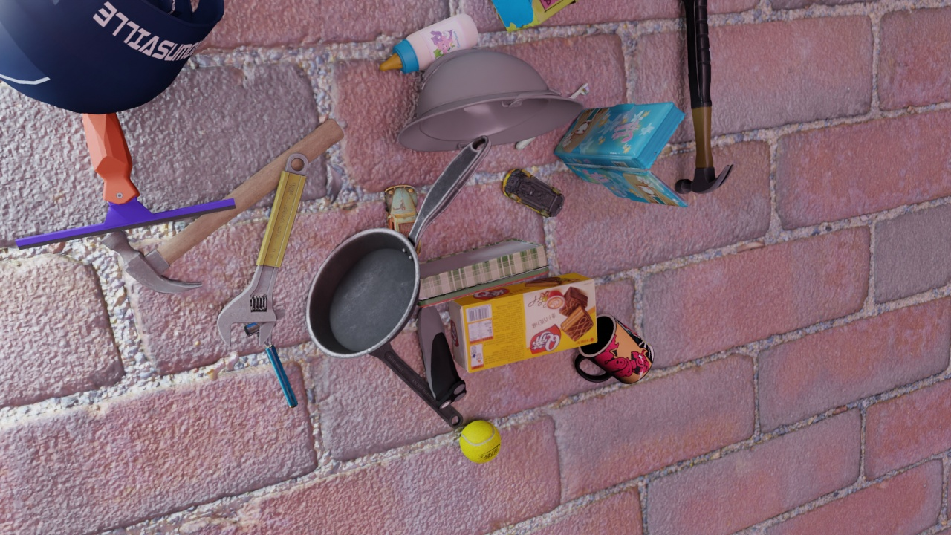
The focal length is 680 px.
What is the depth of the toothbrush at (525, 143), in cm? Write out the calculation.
Edge pixels: (515, 148), (589, 86)
Actual size parallel to the image plane ≈ 14.9 cm
Apparent size = √((589 − 515)² + (148 − 86)²) = 97 px
Distance = focal length × actual size ÷ apparent size = 680 × 14.9 ÷ 97 = 104.5 cm
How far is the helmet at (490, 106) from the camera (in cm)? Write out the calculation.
Edge pixels: (400, 130), (583, 108)
Actual size parallel to the image plane ≈ 25.3 cm
Apparent size = √((583 − 400)² + (130 − 108)²) = 184 px
Distance = focal length × actual size ÷ apparent size = 680 × 25.3 ÷ 184 = 93.5 cm
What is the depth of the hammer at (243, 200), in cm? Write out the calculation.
Edge pixels: (115, 251), (343, 131)
Actual size parallel to the image plane ≈ 34.1 cm
Apparent size = √((343 − 115)² + (251 − 131)²) = 258 px
Distance = focal length × actual size ÷ apparent size = 680 × 34.1 ÷ 258 = 89.9 cm
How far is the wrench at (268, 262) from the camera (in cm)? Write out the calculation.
Edge pixels: (302, 154), (261, 345)
Actual size parallel to the image plane ≈ 26.0 cm
Apparent size = √((302 − 261)² + (345 − 154)²) = 195 px
Distance = focal length × actual size ÷ apparent size = 680 × 26.0 ÷ 195 = 90.7 cm
